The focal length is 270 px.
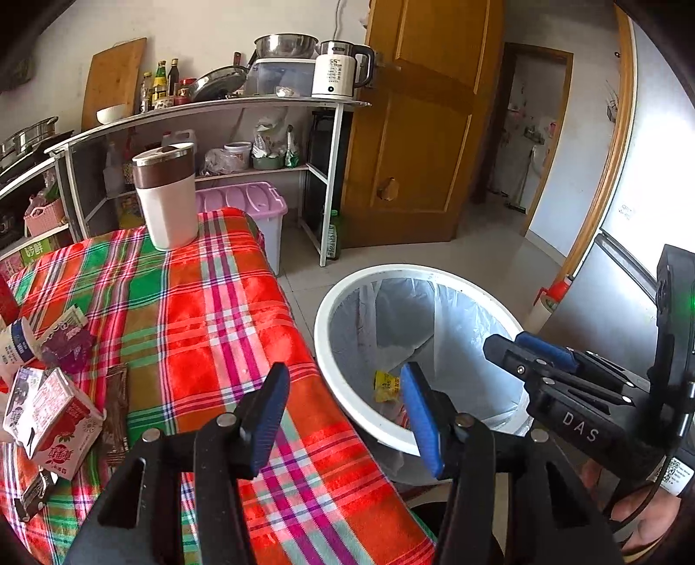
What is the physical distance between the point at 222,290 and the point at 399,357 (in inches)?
10.87

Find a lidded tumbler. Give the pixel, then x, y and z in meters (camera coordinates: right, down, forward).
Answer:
(167, 196), at (-0.213, -0.124, 0.255)

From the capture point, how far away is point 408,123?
98.0 centimetres

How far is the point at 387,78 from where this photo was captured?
0.80m

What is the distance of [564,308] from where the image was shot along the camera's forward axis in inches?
21.13

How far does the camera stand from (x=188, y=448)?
0.06 m

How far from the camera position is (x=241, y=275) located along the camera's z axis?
28.0 cm

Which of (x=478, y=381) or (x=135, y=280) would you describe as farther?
(x=478, y=381)

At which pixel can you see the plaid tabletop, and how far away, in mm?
[208, 312], 231 mm

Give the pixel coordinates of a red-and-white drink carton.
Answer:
(61,429)

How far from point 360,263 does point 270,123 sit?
744 mm

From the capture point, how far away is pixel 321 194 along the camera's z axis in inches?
44.79

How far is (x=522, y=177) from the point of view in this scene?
102.99 inches

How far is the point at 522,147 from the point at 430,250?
2.48 m

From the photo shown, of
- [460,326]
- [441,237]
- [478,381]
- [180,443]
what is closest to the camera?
[180,443]

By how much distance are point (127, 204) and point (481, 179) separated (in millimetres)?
2968

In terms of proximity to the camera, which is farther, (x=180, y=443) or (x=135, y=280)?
(x=135, y=280)

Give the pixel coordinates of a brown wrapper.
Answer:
(117,413)

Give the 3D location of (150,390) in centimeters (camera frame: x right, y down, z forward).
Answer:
(-15.2, 7.1, 16.1)

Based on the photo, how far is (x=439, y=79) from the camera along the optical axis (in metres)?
0.85

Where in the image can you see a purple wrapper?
(68, 346)

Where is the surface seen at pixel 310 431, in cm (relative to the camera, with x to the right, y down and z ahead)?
(-2.3, 9.0, 16.5)
